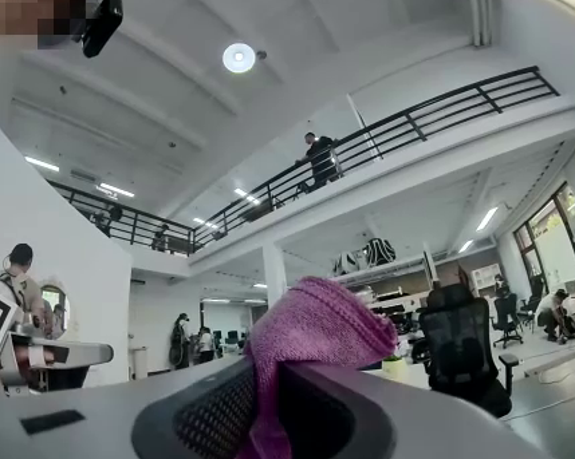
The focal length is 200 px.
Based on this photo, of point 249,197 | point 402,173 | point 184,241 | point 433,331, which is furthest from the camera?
point 184,241

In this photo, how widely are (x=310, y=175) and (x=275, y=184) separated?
2.474 ft

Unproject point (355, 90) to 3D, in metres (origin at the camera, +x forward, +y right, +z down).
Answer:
(3.433, 1.298, -2.643)

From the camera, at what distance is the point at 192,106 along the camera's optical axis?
4580mm

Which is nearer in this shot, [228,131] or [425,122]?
[425,122]

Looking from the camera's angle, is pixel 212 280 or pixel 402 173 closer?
pixel 402 173

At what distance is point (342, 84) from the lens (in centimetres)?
357.5

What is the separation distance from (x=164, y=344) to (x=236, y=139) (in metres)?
5.588

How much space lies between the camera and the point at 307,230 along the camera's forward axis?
2984 mm

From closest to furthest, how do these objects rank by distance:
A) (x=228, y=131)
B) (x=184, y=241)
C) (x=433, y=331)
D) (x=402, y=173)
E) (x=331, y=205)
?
(x=433, y=331) → (x=402, y=173) → (x=331, y=205) → (x=184, y=241) → (x=228, y=131)

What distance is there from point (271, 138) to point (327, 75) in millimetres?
1805

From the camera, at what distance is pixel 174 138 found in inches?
202.34

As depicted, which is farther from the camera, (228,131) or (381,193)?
(228,131)

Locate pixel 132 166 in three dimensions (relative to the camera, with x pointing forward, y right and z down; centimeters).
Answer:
(532.1, -483.4, -214.1)

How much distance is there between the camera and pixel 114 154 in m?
4.768

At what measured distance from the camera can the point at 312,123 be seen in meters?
4.566

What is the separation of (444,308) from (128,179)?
26.972 ft

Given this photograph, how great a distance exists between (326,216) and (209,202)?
491.0cm

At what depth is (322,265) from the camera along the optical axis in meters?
5.471

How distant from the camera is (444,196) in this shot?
2884 millimetres

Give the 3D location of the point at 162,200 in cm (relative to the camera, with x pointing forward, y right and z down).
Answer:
(689.4, -468.3, -122.5)

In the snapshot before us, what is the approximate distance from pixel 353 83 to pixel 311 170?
1977 millimetres

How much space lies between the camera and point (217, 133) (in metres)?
5.464
